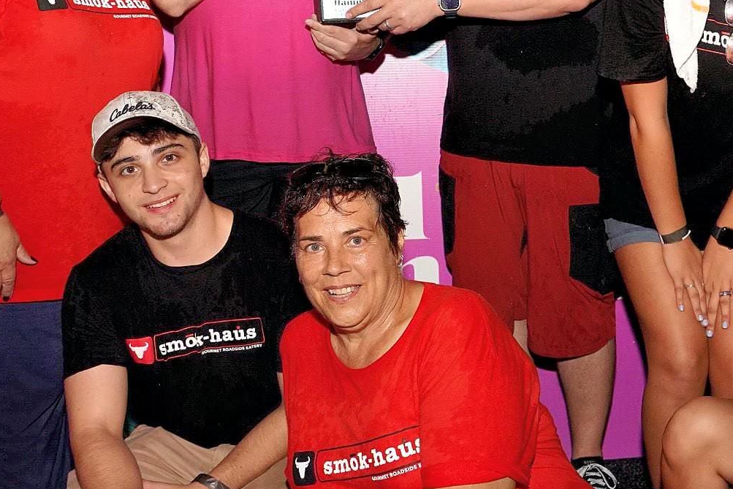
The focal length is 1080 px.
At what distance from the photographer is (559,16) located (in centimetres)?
268

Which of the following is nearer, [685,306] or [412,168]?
[685,306]

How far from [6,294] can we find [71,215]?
0.23 metres

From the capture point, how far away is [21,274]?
9.00ft

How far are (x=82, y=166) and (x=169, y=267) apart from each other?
0.35m

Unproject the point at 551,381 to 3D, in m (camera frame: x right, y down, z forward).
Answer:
(0.61, 0.45, 3.53)

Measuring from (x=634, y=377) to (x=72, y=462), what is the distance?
5.52 feet

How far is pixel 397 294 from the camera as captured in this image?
2.16 meters

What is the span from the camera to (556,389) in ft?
11.6

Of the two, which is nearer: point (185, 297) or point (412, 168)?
point (185, 297)

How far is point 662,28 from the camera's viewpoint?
95.9 inches

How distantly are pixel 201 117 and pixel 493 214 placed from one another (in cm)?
78

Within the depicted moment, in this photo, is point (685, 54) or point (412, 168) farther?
point (412, 168)

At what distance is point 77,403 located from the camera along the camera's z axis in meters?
2.57

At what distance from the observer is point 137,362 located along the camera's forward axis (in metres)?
2.62

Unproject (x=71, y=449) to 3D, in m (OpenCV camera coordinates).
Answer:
(-0.66, 0.46, 2.65)

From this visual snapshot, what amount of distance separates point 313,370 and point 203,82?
923mm

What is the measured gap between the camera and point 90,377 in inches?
101

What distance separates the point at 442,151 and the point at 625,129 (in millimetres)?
563

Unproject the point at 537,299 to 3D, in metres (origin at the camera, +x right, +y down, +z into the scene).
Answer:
(0.46, 0.15, 2.88)

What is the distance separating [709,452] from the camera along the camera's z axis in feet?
7.59
